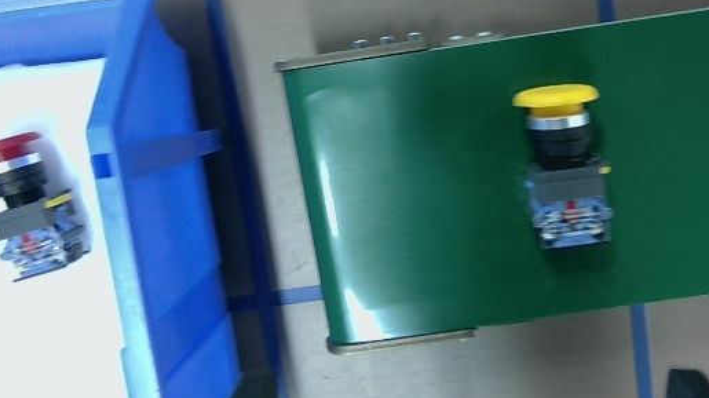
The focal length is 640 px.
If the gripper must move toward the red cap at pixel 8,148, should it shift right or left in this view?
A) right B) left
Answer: B
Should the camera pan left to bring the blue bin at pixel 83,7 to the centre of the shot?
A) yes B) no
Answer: A
